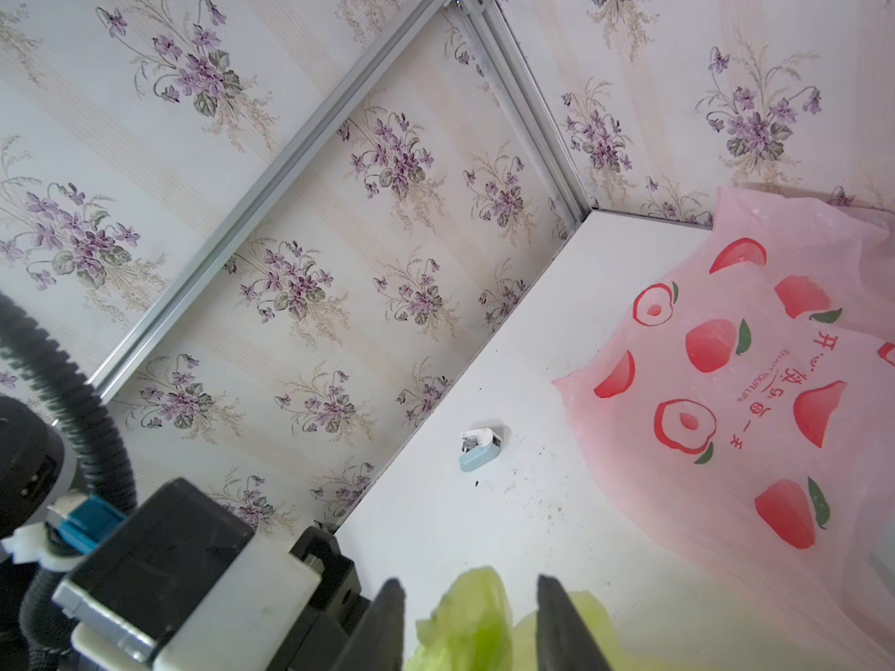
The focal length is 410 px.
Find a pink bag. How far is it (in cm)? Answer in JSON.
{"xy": [800, 371], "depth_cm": 39.6}
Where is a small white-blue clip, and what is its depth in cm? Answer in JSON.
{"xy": [481, 440], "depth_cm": 58.0}
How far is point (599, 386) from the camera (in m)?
0.503
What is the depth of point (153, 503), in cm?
9.8
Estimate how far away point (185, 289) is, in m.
0.509
